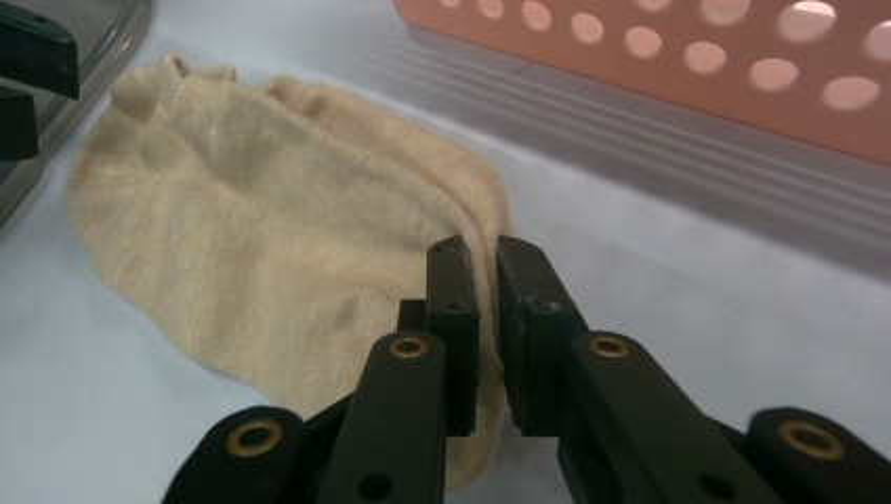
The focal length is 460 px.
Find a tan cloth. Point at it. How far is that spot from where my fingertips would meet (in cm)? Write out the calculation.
Where the fingertips would meet: at (480, 286), depth ≈ 11.2 cm
Tan cloth: at (263, 202), depth ≈ 13.4 cm
Ahead = object depth − fingertip depth = 13.4 − 11.2 = 2.2 cm
Right of the fingertips ≈ -6.2 cm
Down from the fingertips ≈ -2.3 cm
Total distance = √(ahead² + right² + down²) = √(2.2² + (-6.2)² + (-2.3)²) = 7.0 cm
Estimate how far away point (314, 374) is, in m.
0.10
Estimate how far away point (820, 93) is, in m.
0.10
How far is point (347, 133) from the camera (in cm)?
13.2
